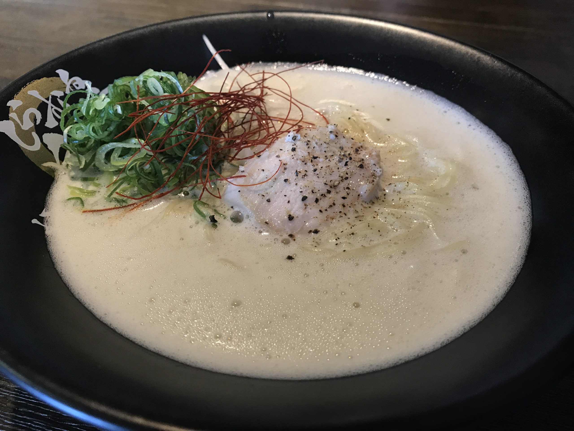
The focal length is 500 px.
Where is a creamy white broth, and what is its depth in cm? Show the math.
Location: (321, 281)
Edge pixels: (83, 302), (527, 199)
Span in pixels = √((527 − 83)² + (302 − 199)²) = 456 px
Real span ≈ 14.0 cm
Depth = focal length × real span ÷ span in pixels = 500 × 14.0 ÷ 456 = 15.4 cm
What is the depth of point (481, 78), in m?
0.188
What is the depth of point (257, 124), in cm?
19.6
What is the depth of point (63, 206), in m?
0.170
